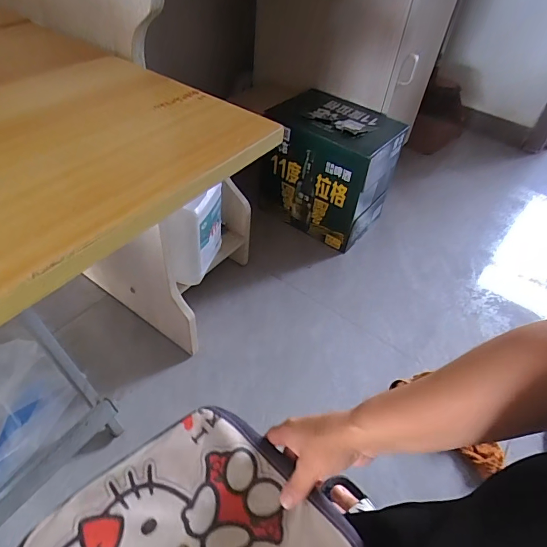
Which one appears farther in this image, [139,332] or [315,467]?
[139,332]

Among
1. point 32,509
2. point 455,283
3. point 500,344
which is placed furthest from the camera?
point 455,283

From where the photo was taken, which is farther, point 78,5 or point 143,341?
point 143,341

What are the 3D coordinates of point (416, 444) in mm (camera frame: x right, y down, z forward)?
(132, 158, 375)

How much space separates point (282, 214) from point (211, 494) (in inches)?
32.23

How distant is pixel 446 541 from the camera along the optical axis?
0.299m

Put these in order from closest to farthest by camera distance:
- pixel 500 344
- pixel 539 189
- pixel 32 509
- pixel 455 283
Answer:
pixel 500 344 → pixel 32 509 → pixel 455 283 → pixel 539 189

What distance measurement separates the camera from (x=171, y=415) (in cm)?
71.9

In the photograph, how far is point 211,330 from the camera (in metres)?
0.822

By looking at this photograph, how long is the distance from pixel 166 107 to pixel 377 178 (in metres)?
0.687

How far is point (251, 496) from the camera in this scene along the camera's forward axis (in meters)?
0.415

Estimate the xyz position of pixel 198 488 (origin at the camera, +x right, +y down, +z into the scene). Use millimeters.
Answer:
(-77, 220, 416)

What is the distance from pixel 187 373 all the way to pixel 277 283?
0.302 meters

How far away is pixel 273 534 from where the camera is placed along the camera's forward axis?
0.394 meters

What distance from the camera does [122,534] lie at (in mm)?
380

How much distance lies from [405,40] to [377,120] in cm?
18.0

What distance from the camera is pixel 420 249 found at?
1.071m

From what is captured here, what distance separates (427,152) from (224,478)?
1.324 meters

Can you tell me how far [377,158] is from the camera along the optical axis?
89.2 centimetres

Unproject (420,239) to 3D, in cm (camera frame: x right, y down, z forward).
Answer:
(39.6, -9.1, 109.6)

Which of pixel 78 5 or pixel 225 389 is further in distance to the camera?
pixel 225 389

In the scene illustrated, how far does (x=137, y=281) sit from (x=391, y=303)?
563 millimetres

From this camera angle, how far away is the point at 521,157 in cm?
149.9
